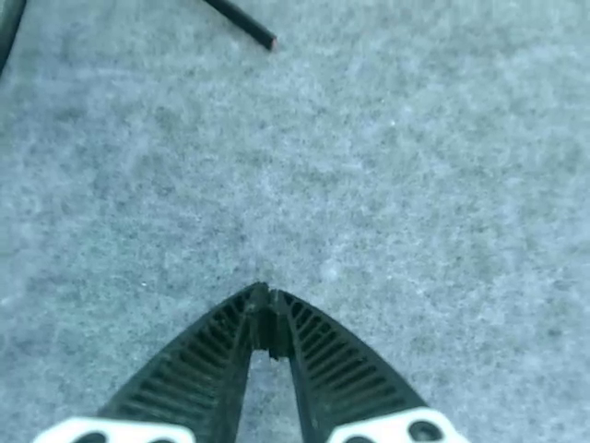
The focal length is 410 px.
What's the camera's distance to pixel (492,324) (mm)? 131 millimeters
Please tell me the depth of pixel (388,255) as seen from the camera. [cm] 13.4 centimeters
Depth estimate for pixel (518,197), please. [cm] 13.4 centimeters
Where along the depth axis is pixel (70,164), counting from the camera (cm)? 14.2 centimeters
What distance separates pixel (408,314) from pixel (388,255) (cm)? 2.0 centimeters
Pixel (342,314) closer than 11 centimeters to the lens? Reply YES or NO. NO
